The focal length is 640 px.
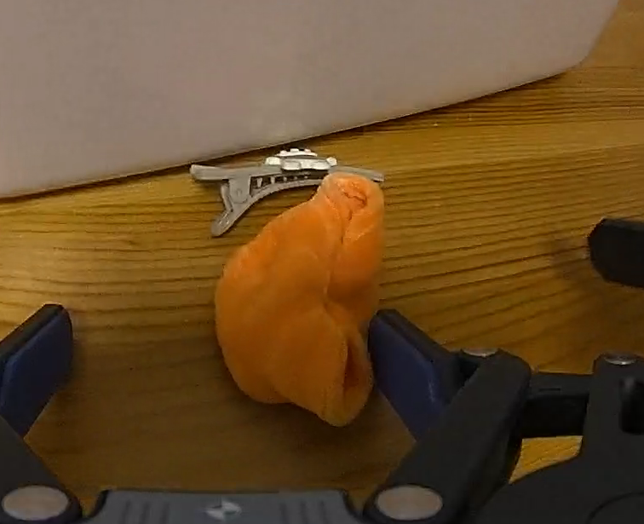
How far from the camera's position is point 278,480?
0.485ft

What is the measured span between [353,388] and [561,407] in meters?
0.057

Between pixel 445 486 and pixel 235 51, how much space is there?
0.386 ft

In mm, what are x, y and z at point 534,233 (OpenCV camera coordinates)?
(72, -8, 206)

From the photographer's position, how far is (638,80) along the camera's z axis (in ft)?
0.899

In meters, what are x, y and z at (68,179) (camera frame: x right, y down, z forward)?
(-0.072, -0.022, 0.169)

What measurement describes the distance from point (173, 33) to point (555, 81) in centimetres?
18.5

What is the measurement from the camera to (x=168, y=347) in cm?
16.2

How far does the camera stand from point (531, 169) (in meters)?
0.223

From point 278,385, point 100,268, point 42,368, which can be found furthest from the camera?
point 100,268

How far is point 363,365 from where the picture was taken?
0.144m

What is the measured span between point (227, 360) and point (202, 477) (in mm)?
29

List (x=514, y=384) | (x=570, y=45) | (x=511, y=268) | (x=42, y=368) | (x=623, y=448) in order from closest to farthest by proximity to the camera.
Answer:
(x=623, y=448) < (x=514, y=384) < (x=42, y=368) < (x=511, y=268) < (x=570, y=45)

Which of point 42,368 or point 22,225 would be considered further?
point 22,225

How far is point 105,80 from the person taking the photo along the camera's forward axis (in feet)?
0.463

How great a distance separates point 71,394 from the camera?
0.149 m

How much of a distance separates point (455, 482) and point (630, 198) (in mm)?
192

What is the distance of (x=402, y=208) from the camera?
202 millimetres

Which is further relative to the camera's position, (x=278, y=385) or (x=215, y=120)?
(x=215, y=120)

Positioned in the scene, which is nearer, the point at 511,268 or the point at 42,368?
the point at 42,368

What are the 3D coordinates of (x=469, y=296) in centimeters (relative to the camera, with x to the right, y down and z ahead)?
(4.4, 1.1, 18.8)

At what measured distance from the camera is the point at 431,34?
0.177m

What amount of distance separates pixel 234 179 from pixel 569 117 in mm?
147
